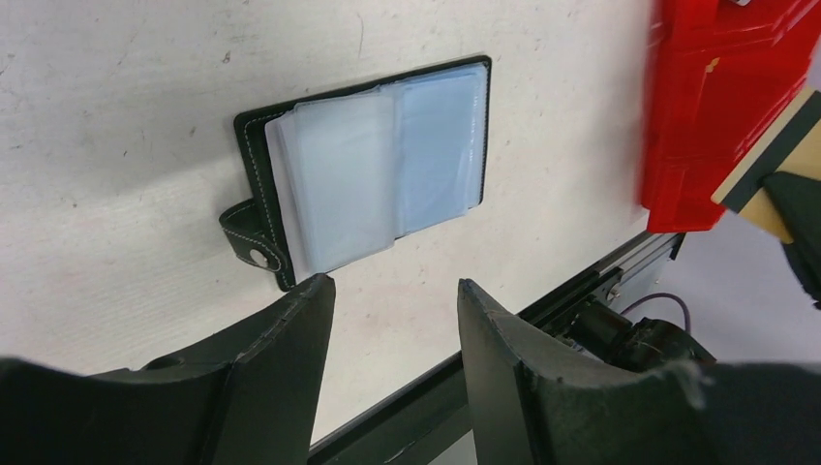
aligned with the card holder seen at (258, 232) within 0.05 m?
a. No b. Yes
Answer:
a.
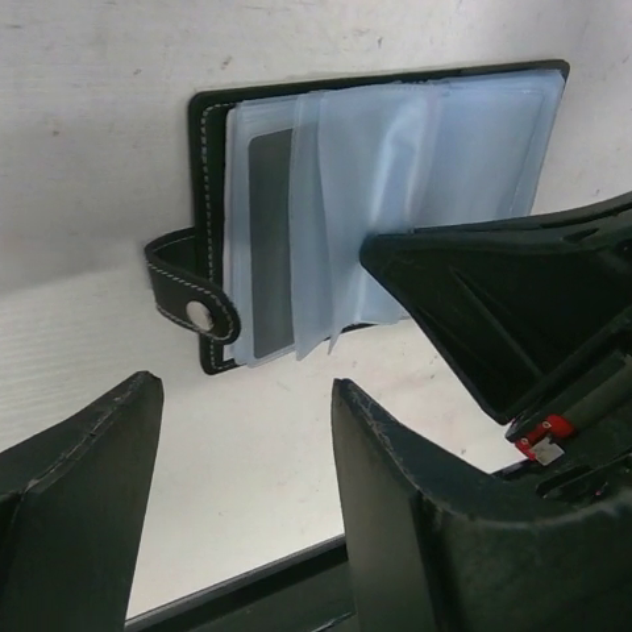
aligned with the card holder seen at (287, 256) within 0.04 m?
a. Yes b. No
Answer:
a.
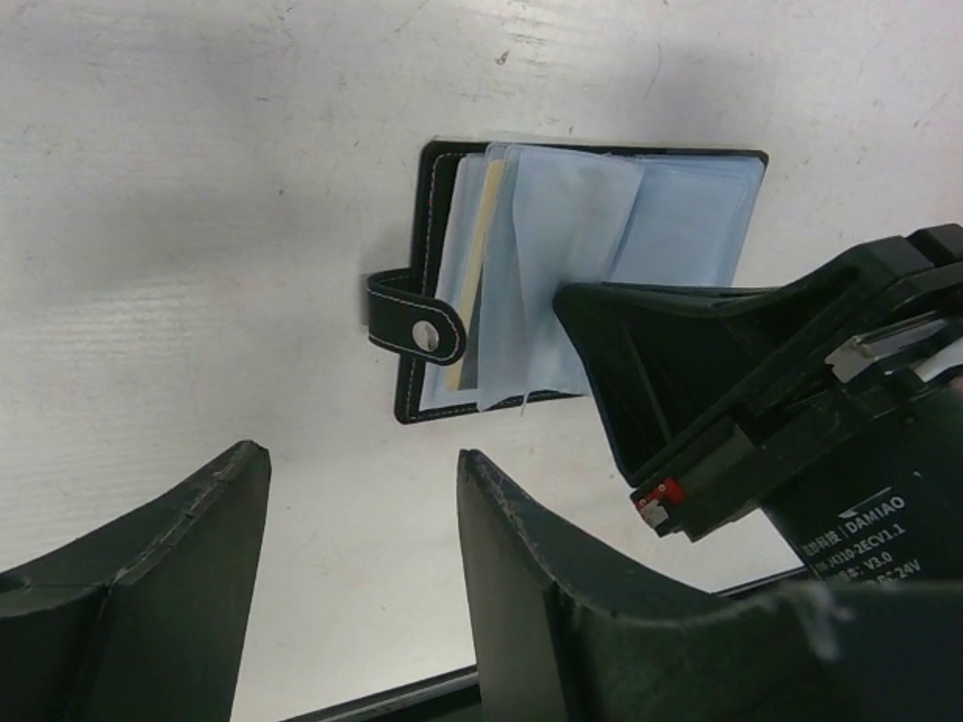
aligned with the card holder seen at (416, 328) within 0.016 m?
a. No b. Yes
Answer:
a.
